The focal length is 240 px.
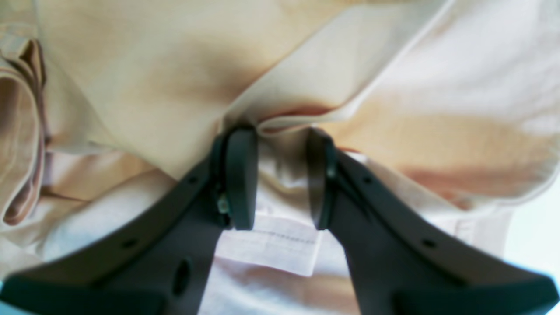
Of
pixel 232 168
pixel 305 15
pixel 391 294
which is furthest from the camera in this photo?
pixel 305 15

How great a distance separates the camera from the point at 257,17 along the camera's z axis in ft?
0.396

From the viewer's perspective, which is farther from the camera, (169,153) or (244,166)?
(169,153)

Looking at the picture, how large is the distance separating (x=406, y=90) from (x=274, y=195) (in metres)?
0.096

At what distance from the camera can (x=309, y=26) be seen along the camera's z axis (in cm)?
12.2

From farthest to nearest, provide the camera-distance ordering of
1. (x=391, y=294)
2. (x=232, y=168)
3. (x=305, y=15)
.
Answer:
(x=305, y=15) → (x=232, y=168) → (x=391, y=294)

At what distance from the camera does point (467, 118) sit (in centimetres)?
13.8

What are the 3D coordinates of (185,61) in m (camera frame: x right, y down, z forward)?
(-0.050, -0.050, 0.126)

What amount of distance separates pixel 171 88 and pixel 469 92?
0.547ft

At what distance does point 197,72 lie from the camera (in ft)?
0.418

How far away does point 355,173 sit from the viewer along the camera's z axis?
0.082 meters

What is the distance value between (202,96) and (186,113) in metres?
0.013

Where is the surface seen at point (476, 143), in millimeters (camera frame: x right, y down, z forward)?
(116, -8, 141)

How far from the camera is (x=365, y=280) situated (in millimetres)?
73

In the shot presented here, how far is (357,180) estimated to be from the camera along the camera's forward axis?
0.256ft

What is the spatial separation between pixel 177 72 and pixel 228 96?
0.029m

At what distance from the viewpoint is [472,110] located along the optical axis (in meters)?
0.137

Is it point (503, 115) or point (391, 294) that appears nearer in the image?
point (391, 294)

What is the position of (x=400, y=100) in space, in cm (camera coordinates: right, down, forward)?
(7.0, -3.3, 13.9)

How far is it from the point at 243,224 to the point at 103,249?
4.7cm

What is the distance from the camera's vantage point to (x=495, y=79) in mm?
133

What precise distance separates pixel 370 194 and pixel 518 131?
13.3 cm

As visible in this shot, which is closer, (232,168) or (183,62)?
(232,168)
